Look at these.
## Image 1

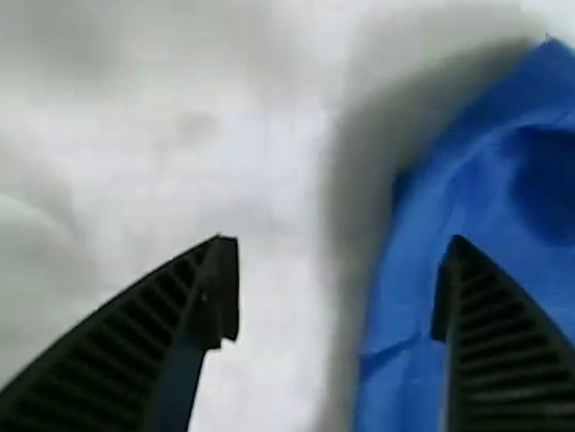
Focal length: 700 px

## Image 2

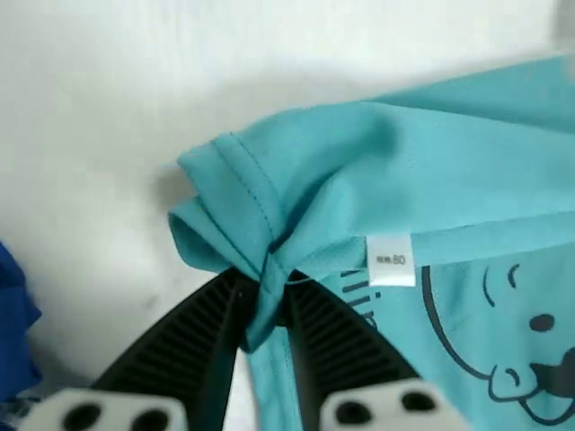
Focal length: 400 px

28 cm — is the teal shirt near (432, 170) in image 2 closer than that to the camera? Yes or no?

yes

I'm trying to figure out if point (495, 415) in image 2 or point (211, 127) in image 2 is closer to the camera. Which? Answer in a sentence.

Point (495, 415) in image 2 and point (211, 127) in image 2 differ in depth, and the closer of them is point (211, 127) in image 2.

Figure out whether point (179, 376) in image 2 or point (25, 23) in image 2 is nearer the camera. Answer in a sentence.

Between point (25, 23) in image 2 and point (179, 376) in image 2, the one that comes first in depth is point (179, 376) in image 2.

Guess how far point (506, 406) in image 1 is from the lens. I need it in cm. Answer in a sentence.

Point (506, 406) in image 1 is at a depth of 9.0 cm.

